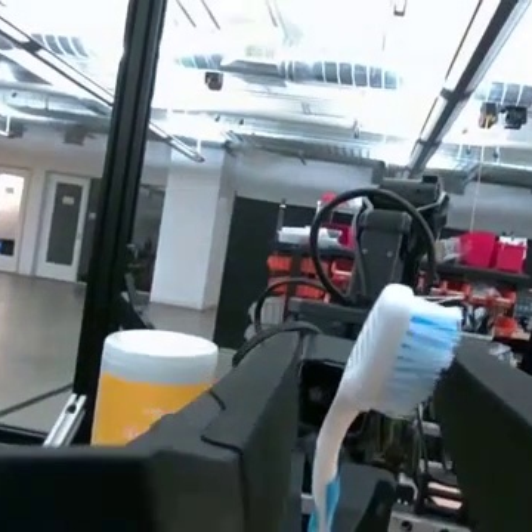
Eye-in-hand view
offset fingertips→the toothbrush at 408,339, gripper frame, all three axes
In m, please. Right by 0.007 meters, up by 0.010 meters, back by 0.013 meters.
